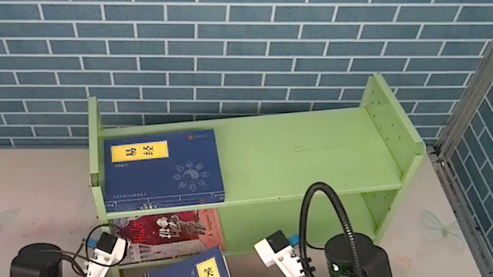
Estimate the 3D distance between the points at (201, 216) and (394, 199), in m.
0.34
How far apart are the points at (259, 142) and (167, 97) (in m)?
0.37
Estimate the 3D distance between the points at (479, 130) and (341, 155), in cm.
51.5
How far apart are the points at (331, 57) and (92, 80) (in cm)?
53.9
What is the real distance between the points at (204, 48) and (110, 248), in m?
0.53
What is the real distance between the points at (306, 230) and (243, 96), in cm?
55.2
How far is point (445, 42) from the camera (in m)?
1.06
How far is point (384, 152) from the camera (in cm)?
86.7
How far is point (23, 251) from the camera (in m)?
0.66
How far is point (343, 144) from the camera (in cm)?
86.9
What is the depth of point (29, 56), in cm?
108.1
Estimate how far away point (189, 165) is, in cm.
79.8
